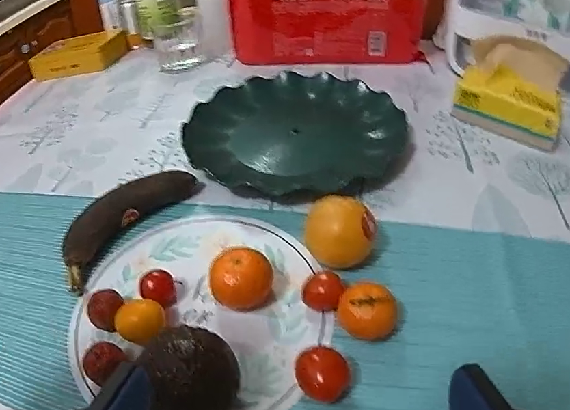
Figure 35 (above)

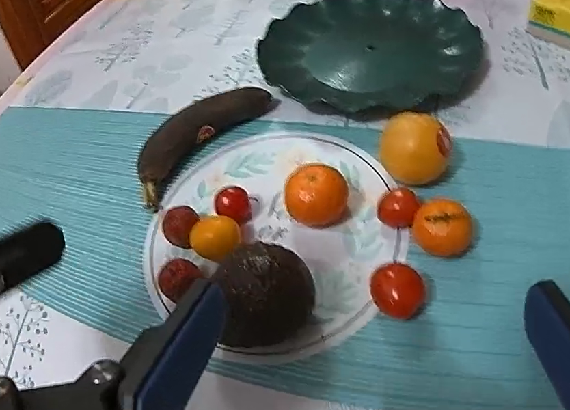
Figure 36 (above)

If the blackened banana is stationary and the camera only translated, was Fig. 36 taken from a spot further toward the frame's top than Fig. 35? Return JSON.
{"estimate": "no"}
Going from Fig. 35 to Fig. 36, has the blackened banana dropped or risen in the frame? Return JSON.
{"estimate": "risen"}
